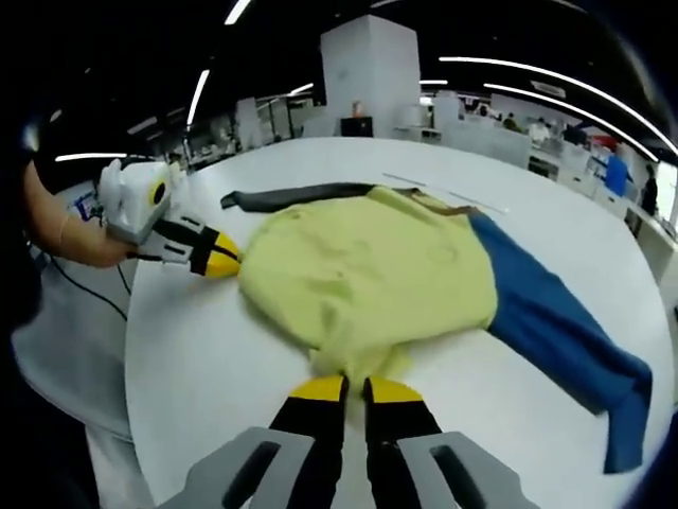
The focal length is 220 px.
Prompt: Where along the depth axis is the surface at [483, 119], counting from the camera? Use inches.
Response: 61.6 inches.

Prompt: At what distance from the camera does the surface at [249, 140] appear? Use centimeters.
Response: 450.7 centimeters.

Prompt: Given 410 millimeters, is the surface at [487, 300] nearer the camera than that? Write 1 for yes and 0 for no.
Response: 1

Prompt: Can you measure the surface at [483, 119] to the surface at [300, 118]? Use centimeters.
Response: 443.6 centimeters.

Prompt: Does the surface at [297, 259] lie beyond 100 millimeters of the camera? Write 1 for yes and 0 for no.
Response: 1

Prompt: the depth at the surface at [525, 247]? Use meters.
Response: 0.233 meters.

